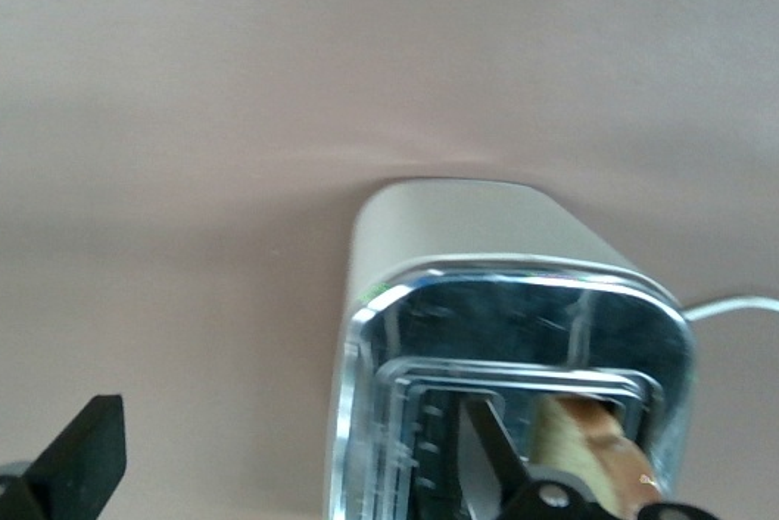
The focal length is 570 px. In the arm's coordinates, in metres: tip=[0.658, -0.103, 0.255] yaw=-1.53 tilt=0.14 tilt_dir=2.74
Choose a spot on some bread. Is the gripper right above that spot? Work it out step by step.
Bread: pixel (589, 445)
Going straight down, the gripper lands at: (337, 203)
Error right in the image: about 0.113 m
Error up in the image: about -0.057 m
Image right, in the arm's axes = (cos(yaw), sin(yaw)) = (cos(-1.53), sin(-1.53)) = (0.041, -0.999)
Image up, in the arm's axes = (-sin(yaw), cos(yaw)) = (0.999, 0.041)
Move = error right * image right + error up * image up = 0.113 * (0.041, -0.999) + (-0.057) * (0.999, 0.041) = (-0.052, -0.115) m
Target = tip + move = (0.658, -0.103) + (-0.052, -0.115) = (0.606, -0.218) m
Distance to move = sqrt((-0.052)^2 + (-0.115)^2) = 0.126 m
Lined up (within 0.02 m)? 0.126 >= 0.02, so no
